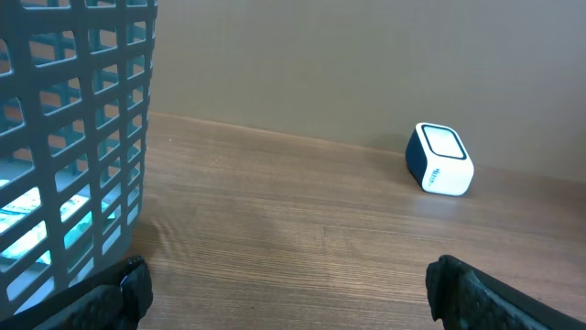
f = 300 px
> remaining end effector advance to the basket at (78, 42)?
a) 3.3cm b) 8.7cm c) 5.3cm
b
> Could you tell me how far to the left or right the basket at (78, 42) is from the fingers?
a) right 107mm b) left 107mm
b
